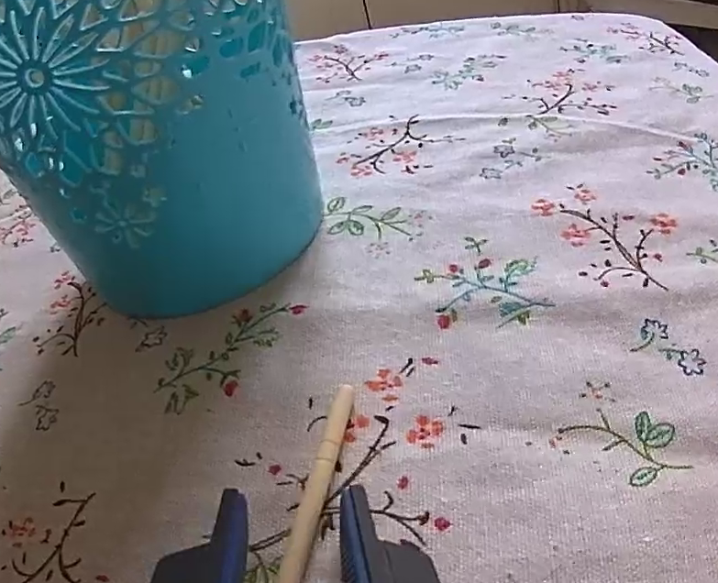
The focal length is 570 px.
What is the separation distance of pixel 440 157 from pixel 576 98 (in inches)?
3.50

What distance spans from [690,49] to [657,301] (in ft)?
0.794

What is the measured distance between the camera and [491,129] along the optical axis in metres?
0.246

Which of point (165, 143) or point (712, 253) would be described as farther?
point (712, 253)

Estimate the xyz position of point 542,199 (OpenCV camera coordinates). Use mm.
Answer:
(69, -36, 202)

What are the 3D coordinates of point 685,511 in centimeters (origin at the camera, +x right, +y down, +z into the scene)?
(7.7, 4.7, 10.7)

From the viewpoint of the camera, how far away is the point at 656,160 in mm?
211

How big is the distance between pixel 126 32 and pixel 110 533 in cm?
13.0

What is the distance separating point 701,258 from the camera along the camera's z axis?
166 mm

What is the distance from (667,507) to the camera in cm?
10.9

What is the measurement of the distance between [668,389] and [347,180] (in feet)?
0.495

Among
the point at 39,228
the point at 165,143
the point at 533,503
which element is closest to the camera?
the point at 533,503

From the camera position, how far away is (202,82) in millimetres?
142

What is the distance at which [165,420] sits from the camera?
156 mm

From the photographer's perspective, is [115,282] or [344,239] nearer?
[115,282]

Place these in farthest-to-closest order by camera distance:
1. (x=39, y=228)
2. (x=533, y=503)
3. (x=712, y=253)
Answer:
(x=39, y=228), (x=712, y=253), (x=533, y=503)

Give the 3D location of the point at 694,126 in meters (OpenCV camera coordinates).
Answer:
(0.160, -0.083, 0.226)

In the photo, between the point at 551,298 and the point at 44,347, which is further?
the point at 44,347

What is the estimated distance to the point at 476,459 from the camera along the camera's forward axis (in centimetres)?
13.0

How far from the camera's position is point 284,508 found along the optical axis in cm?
12.9

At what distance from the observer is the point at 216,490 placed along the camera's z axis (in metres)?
0.135

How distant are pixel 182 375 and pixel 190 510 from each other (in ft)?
0.160

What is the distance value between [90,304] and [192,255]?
0.065 meters
